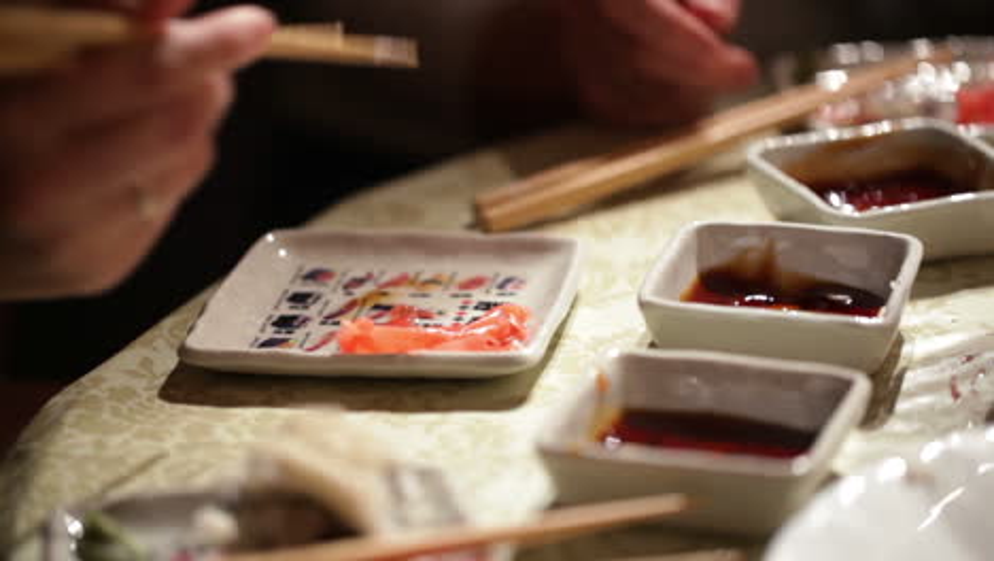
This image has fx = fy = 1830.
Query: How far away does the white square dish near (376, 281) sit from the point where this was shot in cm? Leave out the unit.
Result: 58.5
